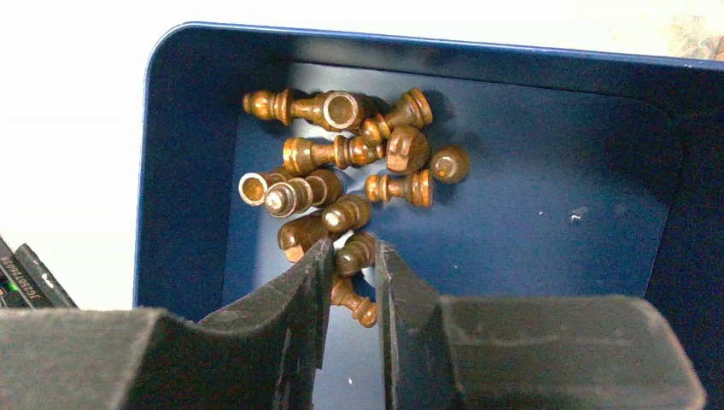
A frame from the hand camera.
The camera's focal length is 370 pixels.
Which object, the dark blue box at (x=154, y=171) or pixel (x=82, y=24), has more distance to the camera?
pixel (x=82, y=24)

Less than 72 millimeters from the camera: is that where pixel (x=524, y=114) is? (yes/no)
no

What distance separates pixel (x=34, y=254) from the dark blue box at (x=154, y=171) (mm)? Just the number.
172

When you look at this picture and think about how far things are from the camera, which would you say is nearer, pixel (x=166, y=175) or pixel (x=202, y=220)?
pixel (x=166, y=175)

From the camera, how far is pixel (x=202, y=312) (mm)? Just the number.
176

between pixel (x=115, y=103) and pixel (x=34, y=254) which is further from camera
pixel (x=34, y=254)

